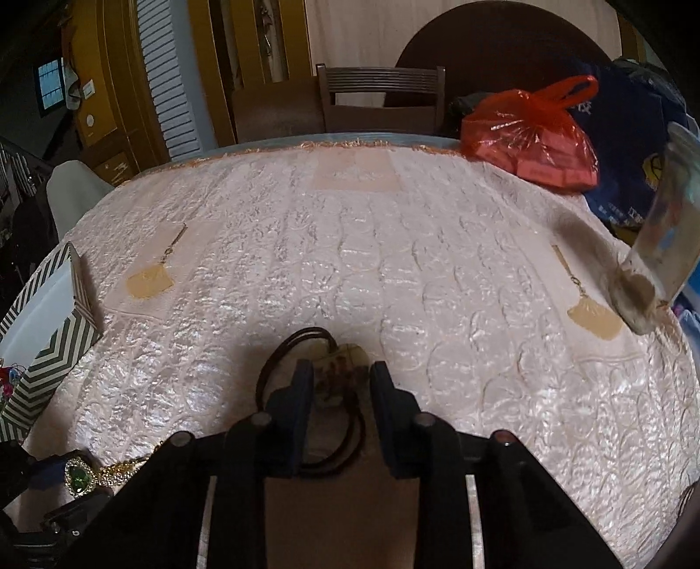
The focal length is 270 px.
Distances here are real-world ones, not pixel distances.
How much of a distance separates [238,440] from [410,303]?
128mm

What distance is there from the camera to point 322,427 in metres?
0.12

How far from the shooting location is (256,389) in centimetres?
13.3

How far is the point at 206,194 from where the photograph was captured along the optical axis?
0.31m

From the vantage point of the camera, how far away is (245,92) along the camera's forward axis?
2.345ft

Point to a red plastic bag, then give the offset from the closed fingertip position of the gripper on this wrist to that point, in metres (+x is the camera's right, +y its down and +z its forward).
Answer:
[538, 131], offset (0.270, -0.262, 0.101)

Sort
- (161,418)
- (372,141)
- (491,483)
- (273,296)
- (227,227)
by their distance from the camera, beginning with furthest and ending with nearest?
(372,141), (227,227), (273,296), (161,418), (491,483)

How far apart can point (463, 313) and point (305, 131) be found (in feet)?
2.88

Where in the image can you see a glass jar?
[661,245]

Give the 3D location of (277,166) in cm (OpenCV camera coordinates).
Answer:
(-8.5, -18.8, 34.1)

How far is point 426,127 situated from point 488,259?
0.71 metres

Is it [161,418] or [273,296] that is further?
[273,296]

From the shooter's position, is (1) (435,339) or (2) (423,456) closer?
(2) (423,456)

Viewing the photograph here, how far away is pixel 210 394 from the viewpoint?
132mm

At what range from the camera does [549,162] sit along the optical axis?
0.24 metres

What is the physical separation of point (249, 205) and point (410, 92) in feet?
2.33

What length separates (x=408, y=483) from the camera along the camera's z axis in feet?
0.31

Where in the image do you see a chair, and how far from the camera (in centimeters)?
(381, 101), 80.4 centimeters

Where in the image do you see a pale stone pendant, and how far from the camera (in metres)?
[341, 370], 0.130 metres

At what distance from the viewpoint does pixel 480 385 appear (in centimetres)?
12.2

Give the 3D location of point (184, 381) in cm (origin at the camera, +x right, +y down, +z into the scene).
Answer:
(-9.2, 4.9, 13.7)
